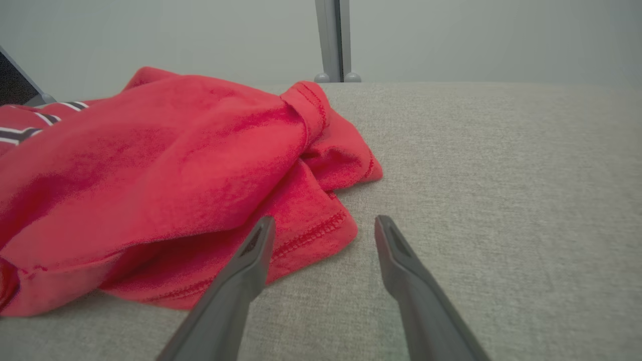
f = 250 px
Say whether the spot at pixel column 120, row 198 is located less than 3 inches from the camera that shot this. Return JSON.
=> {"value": false}
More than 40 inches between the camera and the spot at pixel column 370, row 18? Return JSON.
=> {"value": false}
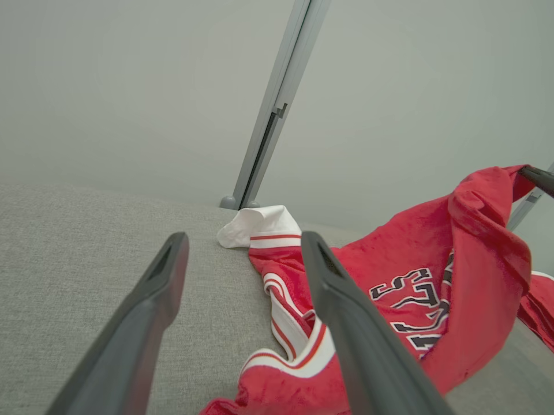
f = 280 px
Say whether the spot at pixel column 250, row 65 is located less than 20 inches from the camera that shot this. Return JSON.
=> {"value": false}
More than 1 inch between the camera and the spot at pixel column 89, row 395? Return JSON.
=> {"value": true}
